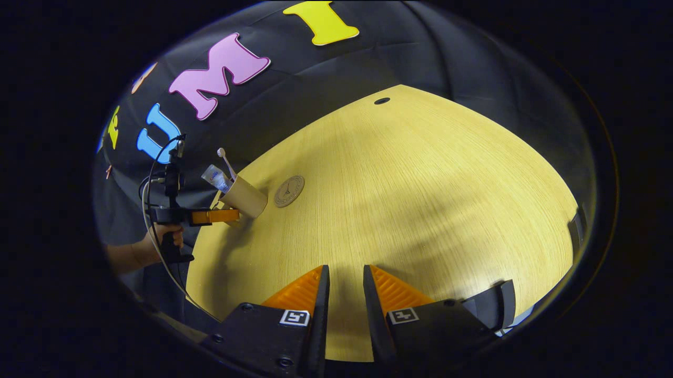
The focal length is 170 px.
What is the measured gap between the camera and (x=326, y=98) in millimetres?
528

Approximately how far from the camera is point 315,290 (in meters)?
0.104

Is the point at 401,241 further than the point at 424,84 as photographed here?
No

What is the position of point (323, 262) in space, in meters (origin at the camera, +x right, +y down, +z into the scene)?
(-0.019, 0.104, 0.209)

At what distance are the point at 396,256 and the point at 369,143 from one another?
254mm

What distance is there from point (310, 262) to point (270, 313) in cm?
15.9

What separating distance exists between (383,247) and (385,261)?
0.74 inches

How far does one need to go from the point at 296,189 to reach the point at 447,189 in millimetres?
283

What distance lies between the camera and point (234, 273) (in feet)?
0.941

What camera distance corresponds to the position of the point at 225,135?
0.538 meters

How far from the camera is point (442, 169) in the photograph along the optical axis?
19.8cm

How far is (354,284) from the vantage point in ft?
0.545

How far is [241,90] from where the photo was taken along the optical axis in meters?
0.408

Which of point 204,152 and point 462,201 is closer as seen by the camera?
point 462,201

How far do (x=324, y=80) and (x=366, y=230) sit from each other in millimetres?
567

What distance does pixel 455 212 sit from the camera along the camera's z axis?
6.15 inches

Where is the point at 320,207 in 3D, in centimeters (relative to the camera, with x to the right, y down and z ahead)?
(-2.7, 2.6, 28.0)

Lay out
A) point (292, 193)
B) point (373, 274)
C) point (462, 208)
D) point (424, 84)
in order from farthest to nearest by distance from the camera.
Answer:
point (424, 84), point (292, 193), point (462, 208), point (373, 274)

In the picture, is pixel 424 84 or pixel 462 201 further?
pixel 424 84

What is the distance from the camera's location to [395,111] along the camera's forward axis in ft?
1.196

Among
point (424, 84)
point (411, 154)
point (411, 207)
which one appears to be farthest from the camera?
point (424, 84)

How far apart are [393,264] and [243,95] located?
668mm

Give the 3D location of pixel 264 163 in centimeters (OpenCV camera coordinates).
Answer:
(-27.6, -13.1, 59.5)
